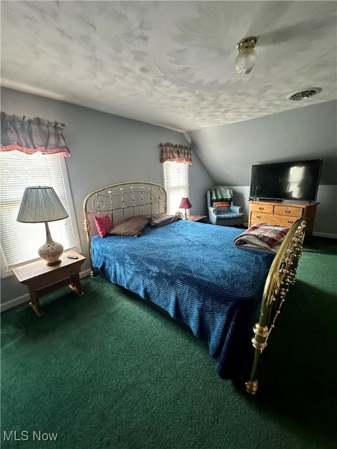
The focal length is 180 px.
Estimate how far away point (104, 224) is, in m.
2.609
